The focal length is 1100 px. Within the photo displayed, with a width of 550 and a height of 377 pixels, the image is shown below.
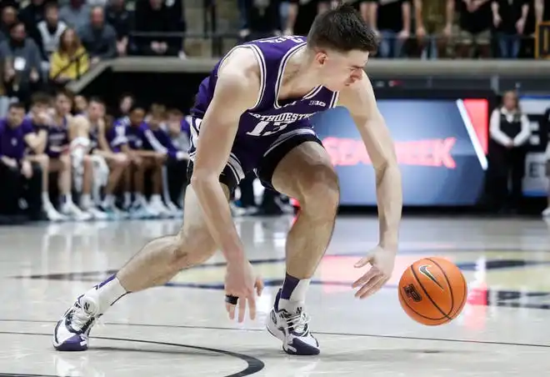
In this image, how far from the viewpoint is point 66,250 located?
10.4 meters

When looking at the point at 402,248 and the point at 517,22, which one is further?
the point at 517,22

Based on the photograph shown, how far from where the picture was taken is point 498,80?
738 inches

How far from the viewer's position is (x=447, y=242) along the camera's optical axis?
11.5 m

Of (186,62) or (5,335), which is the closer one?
(5,335)

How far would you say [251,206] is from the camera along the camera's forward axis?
18.1 metres

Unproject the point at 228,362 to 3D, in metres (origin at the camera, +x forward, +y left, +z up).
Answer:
(4.56, 0.19, -0.72)

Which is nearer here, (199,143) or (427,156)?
(199,143)

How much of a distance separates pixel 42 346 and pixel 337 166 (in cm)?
1197

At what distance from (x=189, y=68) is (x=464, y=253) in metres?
10.0

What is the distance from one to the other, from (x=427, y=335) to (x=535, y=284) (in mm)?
2392

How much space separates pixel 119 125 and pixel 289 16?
4152 millimetres

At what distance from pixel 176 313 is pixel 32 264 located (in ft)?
10.6

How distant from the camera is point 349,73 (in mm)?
4469

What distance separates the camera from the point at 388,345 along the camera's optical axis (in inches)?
201

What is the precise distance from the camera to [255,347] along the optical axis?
506cm

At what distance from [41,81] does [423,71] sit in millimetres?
6457

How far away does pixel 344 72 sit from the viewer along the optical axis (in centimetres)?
446

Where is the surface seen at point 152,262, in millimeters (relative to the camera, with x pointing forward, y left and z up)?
(4988, 556, -334)

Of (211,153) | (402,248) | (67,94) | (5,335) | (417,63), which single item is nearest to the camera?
(211,153)

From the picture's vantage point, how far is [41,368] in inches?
172

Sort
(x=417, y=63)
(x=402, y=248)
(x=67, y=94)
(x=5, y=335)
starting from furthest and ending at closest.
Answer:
(x=417, y=63) → (x=67, y=94) → (x=402, y=248) → (x=5, y=335)

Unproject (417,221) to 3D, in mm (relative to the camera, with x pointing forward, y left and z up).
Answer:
(15695, -2024, -469)
